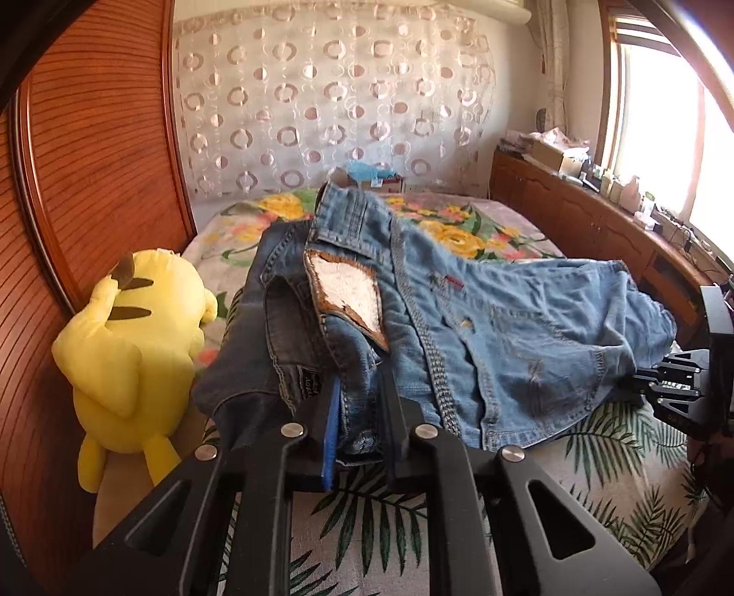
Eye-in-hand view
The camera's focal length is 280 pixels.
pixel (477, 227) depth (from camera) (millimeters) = 1091
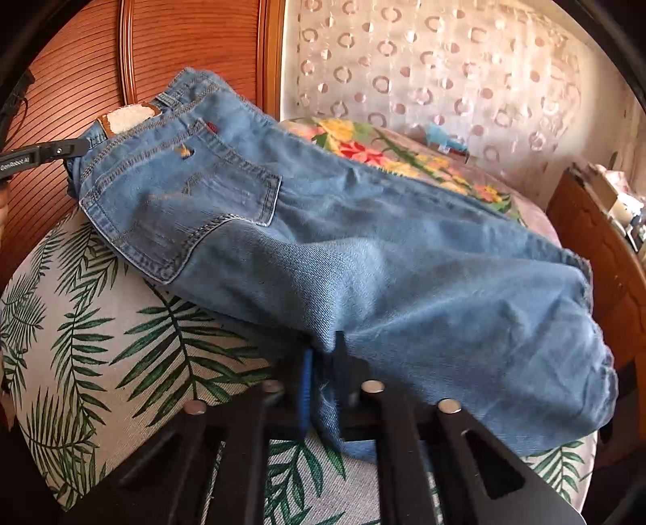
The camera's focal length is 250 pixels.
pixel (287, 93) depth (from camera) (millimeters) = 1745
